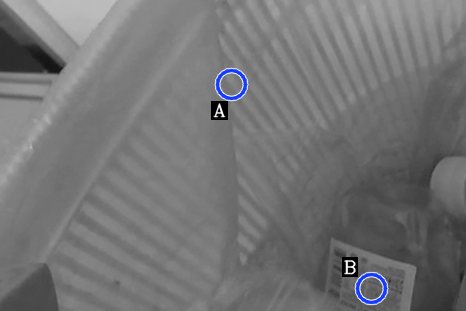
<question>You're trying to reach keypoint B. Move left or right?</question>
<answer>right</answer>
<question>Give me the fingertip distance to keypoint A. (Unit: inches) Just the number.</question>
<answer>3.2</answer>
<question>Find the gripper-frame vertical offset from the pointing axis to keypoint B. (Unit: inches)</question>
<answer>3.6 down</answer>
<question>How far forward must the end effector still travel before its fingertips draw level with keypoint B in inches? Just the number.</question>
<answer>3.4</answer>
